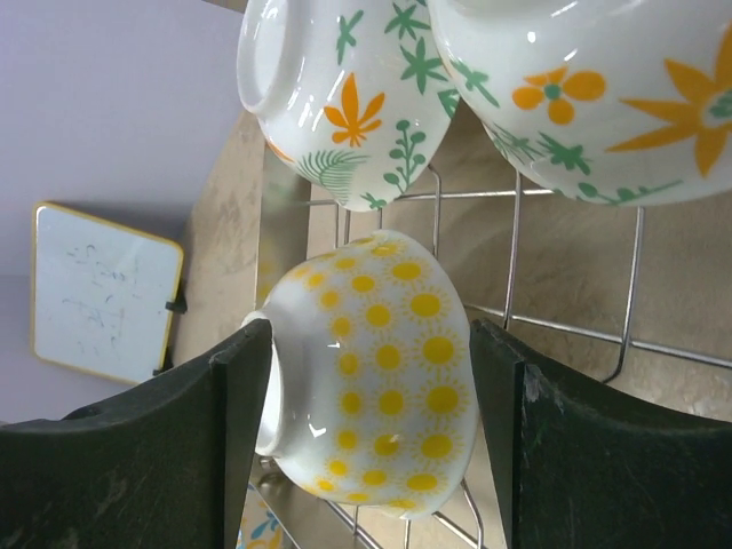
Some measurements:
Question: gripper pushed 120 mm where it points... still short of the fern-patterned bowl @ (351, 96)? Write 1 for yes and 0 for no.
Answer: 0

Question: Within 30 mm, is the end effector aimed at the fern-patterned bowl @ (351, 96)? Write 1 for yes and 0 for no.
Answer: 0

